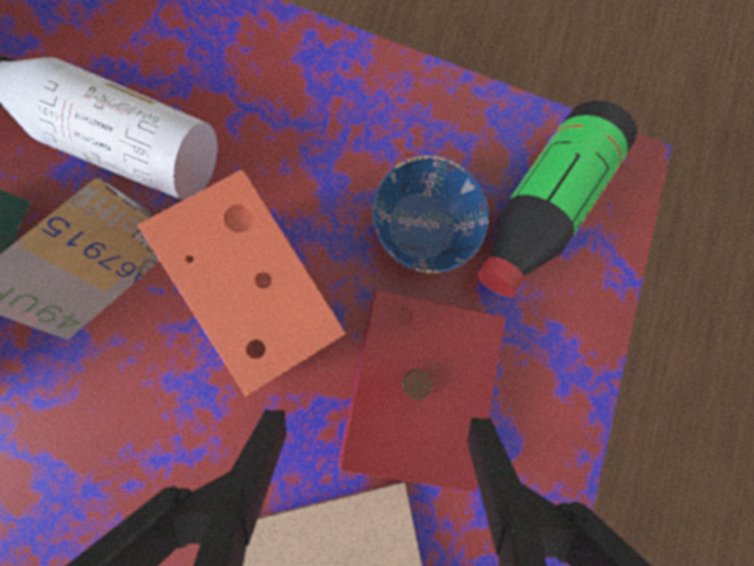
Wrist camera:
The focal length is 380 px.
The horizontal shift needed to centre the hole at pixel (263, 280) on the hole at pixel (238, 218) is 36 millimeters.
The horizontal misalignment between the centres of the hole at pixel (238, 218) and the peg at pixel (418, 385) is 144 millimeters.
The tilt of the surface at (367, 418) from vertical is 90 deg.
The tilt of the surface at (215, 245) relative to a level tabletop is 0 deg.
